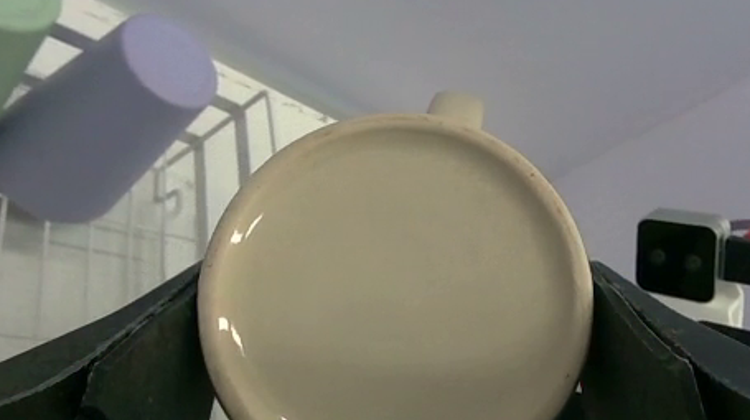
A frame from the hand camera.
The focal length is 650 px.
- How long do you think the lilac tumbler is (centimetres)? A rough figure will do. Answer in JSON.
- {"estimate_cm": 14}
